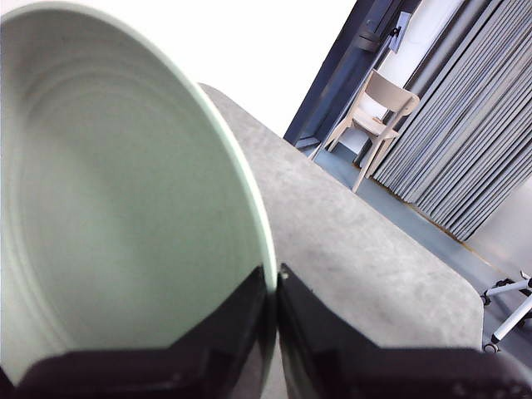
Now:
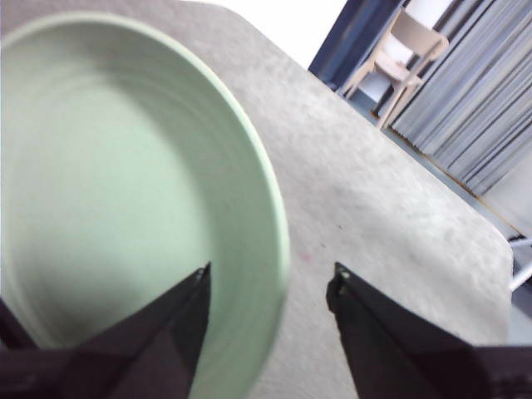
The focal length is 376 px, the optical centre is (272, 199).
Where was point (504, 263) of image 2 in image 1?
[475, 315]
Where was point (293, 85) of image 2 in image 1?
[269, 153]
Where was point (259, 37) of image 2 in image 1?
[238, 111]
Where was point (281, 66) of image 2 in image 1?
[257, 137]
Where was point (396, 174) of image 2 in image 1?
[367, 233]
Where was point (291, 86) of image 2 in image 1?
[267, 155]
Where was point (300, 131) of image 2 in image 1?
[275, 198]
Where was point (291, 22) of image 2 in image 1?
[268, 91]
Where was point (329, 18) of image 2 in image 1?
[304, 86]
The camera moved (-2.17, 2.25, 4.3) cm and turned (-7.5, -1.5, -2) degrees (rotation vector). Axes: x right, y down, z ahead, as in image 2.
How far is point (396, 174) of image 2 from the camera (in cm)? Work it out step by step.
In image 1: (367, 233)
Lens distortion: small
Corrected for the turn = (367, 233) rotated by (7.5, 1.5, 2) degrees = (377, 187)
Parallax in x = 377 - 396 = -19 px
Pixels from centre = 377 - 272 = 105 px
Depth = (focal length * move right - pixels from centre * move ahead) / parallax = (376 * (-2.17) - 105 * 4.3) / (-19) = (-815.92 - 451.5) / (-19) = -1267.42 / (-19) = 66.7 cm
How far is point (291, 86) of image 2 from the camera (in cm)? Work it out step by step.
In image 1: (267, 155)
Lens distortion: small
Corrected for the turn = (267, 155) rotated by (7.5, 1.5, 2) degrees = (279, 104)
Parallax in y = 104 - 86 = 18 px
Pixels from centre = 104 - 199 = -95 px
Depth = (focal length * move down - pixels from centre * move ahead) / parallax = (376 * 2.25 - (-95) * 4.3) / 18 = (846 - (-408.5)) / 18 = 1254.5 / 18 = 69.7 cm
